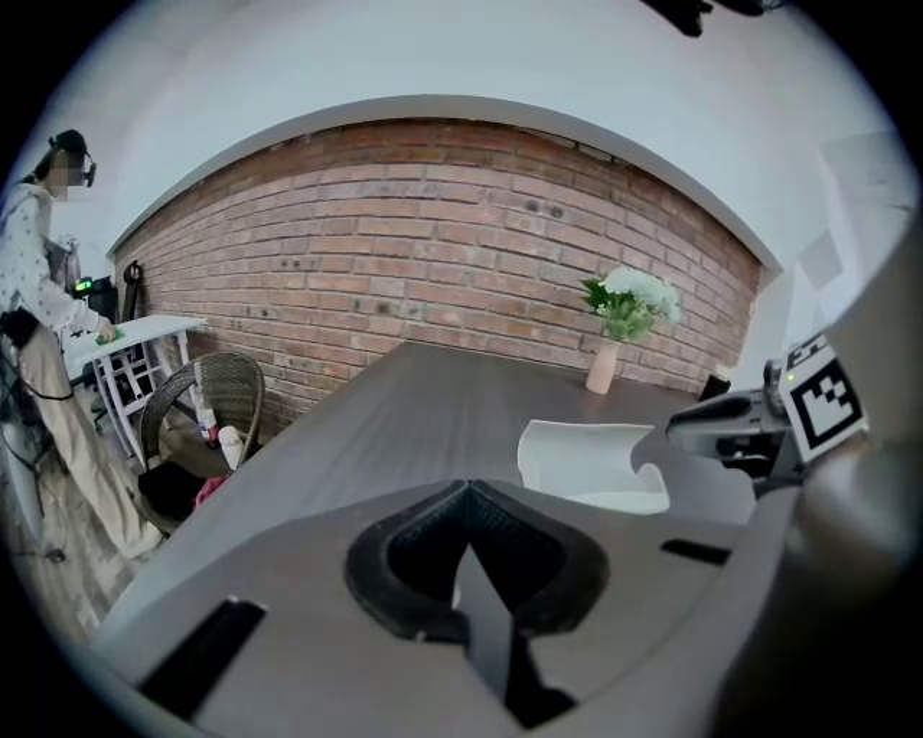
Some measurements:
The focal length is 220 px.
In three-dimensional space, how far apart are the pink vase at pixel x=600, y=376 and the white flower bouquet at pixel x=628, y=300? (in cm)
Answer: Around 18.8 cm.
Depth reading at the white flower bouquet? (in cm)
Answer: Around 37.1 cm.
